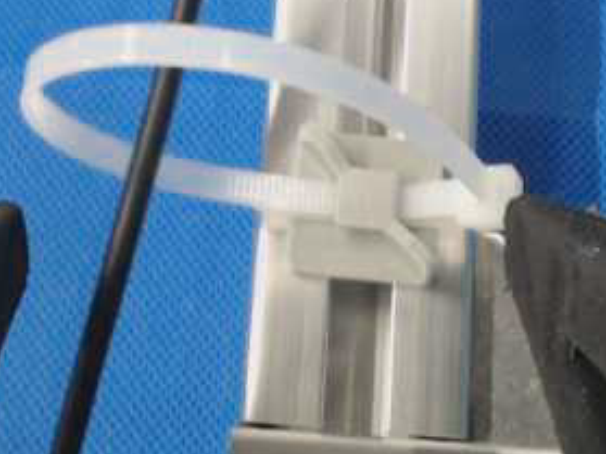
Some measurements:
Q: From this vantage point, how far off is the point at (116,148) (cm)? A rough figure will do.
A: 18 centimetres
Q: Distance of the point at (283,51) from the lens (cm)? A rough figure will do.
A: 15 centimetres
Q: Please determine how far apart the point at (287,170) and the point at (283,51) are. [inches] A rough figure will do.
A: 2 inches
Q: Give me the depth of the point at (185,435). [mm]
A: 214 millimetres
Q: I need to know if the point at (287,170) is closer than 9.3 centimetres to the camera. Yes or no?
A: no
